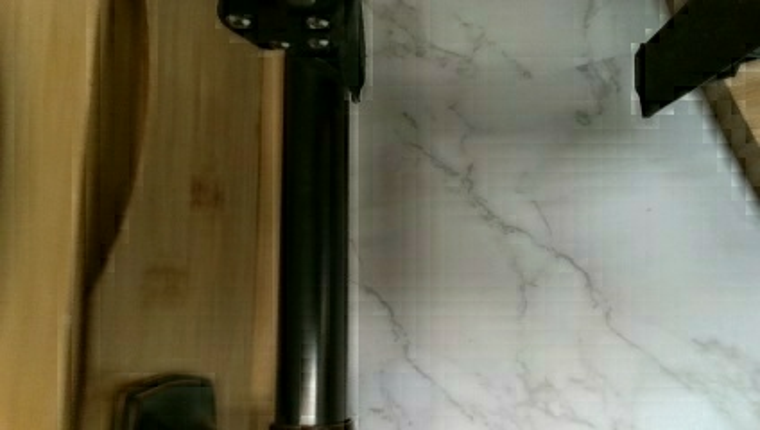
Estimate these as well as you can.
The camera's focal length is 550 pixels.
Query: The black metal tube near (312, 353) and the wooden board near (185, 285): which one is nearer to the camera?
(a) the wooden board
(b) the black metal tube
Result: (b)
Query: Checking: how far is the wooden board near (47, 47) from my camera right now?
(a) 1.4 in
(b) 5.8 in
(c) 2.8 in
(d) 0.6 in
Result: (b)
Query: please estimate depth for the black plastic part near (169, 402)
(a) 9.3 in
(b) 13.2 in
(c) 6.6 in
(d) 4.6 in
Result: (c)
